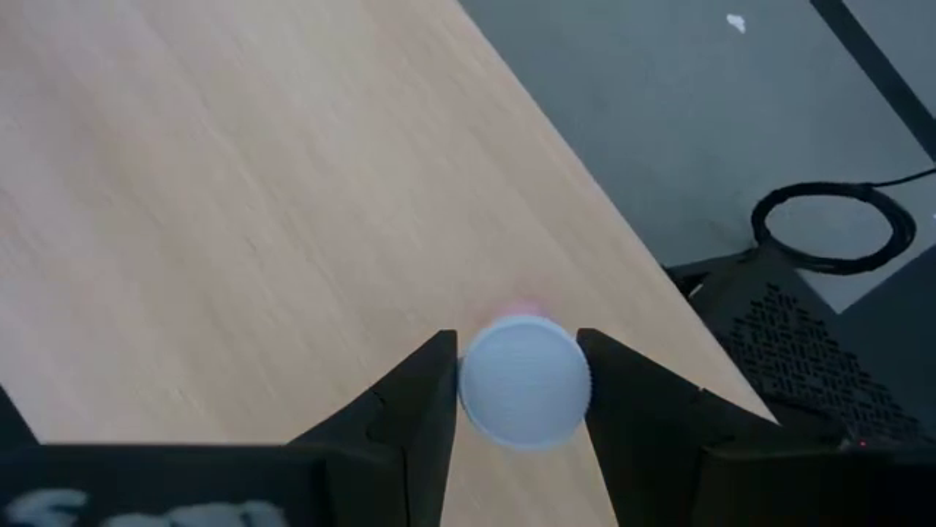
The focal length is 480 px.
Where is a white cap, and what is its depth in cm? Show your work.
Location: (524, 378)
Edge pixels: (525, 315), (525, 448)
Apparent span = 448 - 315 = 133 px
True span ~ 2.6 cm
Depth = focal length * true span / apparent span = 480 * 2.6 / 133 = 9.4 cm
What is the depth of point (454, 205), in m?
0.159
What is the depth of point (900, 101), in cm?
123.0
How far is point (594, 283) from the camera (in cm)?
15.8
